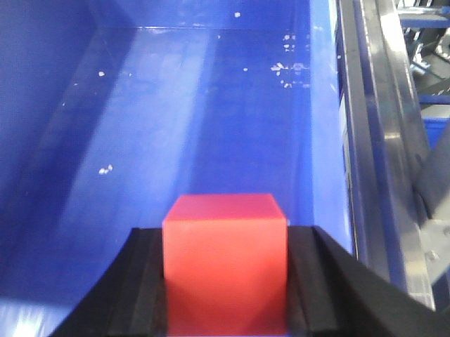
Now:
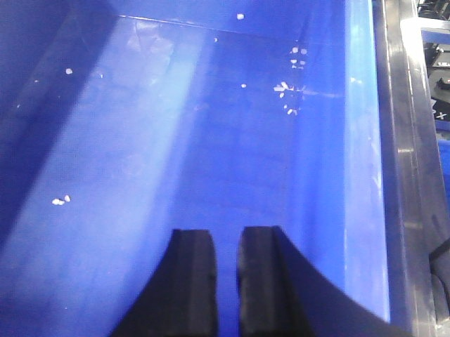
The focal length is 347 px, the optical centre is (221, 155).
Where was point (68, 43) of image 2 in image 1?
[98, 53]
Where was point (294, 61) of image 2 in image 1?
[287, 46]
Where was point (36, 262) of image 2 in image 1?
[90, 216]
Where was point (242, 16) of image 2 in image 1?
[238, 14]
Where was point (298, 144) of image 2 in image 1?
[295, 110]
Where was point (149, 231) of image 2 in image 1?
[177, 185]
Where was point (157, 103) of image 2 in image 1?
[174, 91]
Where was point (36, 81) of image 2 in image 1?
[75, 84]
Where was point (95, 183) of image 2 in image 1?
[131, 155]
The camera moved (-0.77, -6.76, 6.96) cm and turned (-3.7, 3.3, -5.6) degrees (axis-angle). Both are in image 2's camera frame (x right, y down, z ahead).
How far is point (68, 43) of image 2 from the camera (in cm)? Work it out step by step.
Match in image 1: (98, 53)
Lens distortion: small
Corrected for the turn = (98, 53) rotated by (3.7, -3.3, 5.6) degrees = (84, 12)
Disparity in y = 12 - 43 = -31 px
Pixels from centre = 12 - 155 = -143 px
Depth = (focal length × move down - pixels from centre × move ahead) / disparity = (347 × (-6.76) - (-143) × 6.96) / (-31) = (-2345.72 - (-995.28)) / (-31) = -1350.44 / (-31) = 43.6 cm
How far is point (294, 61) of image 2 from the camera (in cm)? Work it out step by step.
Match in image 1: (287, 46)
Lens distortion: small
Corrected for the turn = (287, 46) rotated by (3.7, -3.3, 5.6) degrees = (279, 28)
Disparity in y = 28 - 61 = -33 px
Pixels from centre = 28 - 155 = -127 px
Depth = (focal length × move down - pixels from centre × move ahead) / disparity = (347 × (-6.76) - (-127) × 6.96) / (-33) = (-2345.72 - (-883.92)) / (-33) = -1461.8 / (-33) = 44.3 cm
